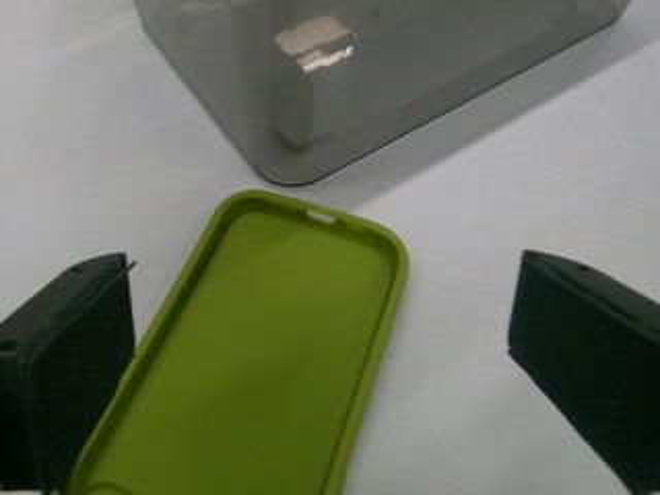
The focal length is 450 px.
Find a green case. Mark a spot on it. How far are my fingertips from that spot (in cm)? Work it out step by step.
Where the fingertips would meet: pixel (311, 277), depth: about 11.4 cm
Green case: pixel (232, 419), depth: about 14.7 cm
Forward = object depth - fingertip depth = 14.7 - 11.4 = 3.3 cm
Right of the fingertips: about -2.3 cm
Down from the fingertips: about 4.9 cm
Distance = sqrt(forward^2 + right^2 + down^2) = sqrt(3.3^2 + (-2.3)^2 + 4.9^2) = 6.3 cm
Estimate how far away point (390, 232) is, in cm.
17.0
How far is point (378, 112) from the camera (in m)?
0.180
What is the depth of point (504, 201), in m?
0.185
